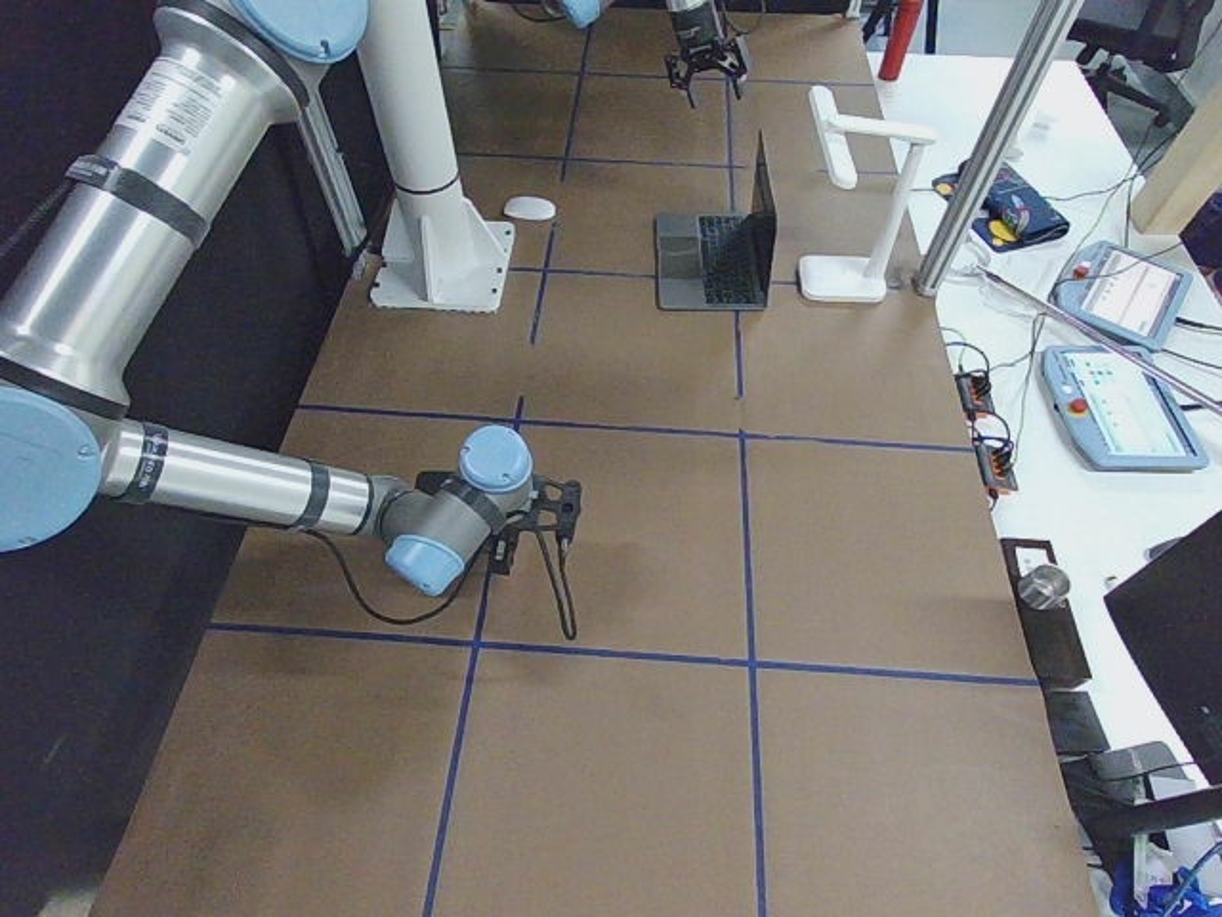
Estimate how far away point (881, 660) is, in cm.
101.0
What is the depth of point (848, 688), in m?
0.99
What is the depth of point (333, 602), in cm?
106.0
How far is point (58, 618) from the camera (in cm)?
86.3
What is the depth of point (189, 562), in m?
1.15
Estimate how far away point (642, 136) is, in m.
1.77
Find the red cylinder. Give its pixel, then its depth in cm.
(902, 31), 201.4 cm
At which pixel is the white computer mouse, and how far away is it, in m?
(518, 207), 1.578 m
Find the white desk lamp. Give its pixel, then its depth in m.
(863, 277), 1.440 m
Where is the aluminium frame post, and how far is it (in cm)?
(982, 184), 122.2 cm
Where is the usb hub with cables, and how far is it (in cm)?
(974, 384), 139.0 cm
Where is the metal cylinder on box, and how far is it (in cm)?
(1045, 587), 108.0 cm
